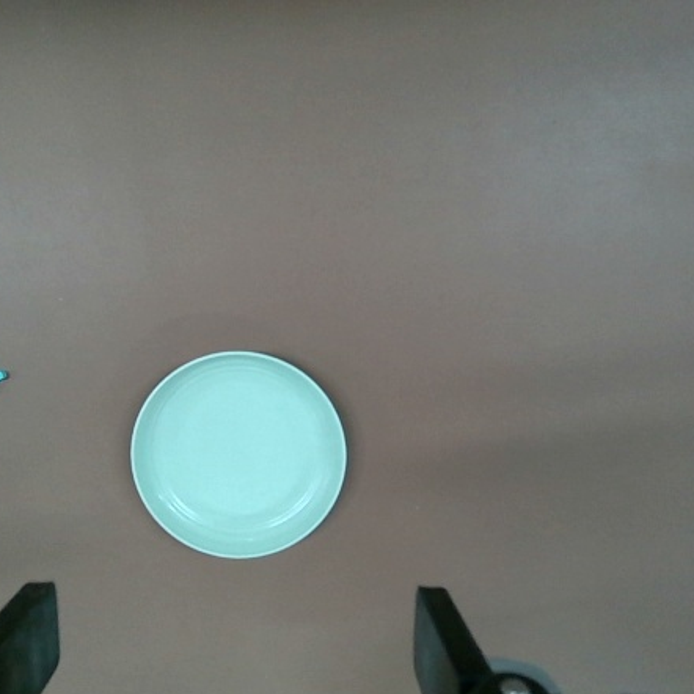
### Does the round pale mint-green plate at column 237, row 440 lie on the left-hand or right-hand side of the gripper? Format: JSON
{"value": "left"}

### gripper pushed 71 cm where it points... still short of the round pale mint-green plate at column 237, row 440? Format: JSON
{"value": false}

